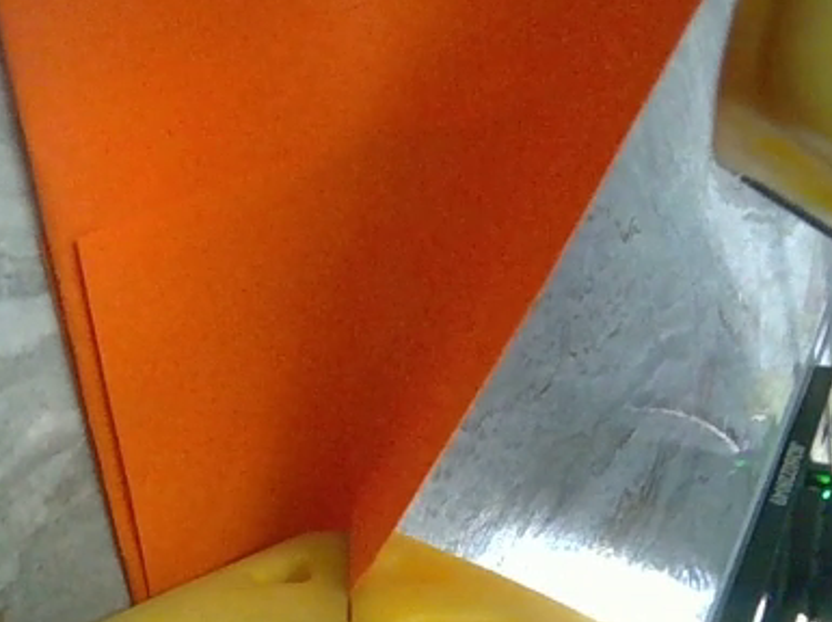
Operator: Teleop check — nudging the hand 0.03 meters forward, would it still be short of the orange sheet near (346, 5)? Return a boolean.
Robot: False
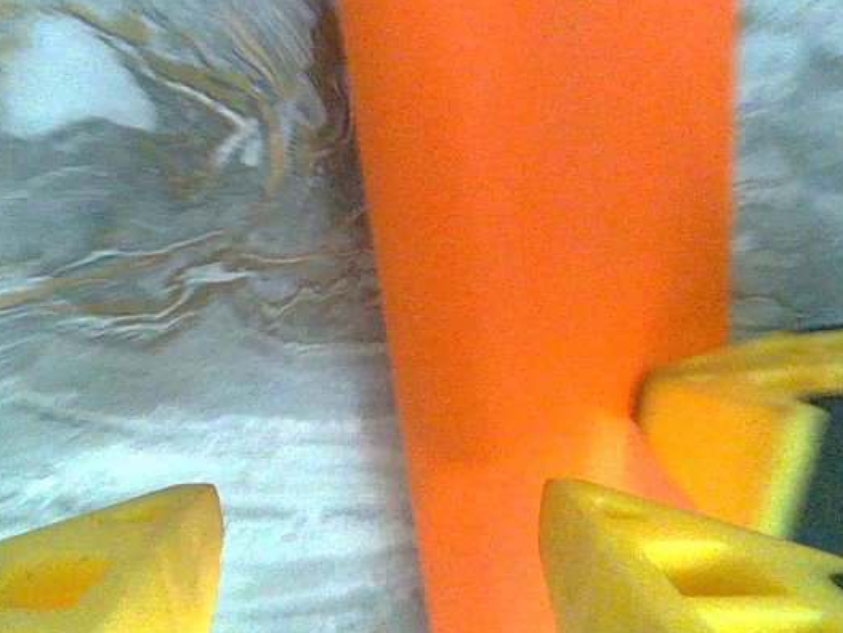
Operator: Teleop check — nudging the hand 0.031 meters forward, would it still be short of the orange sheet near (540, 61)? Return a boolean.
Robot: True
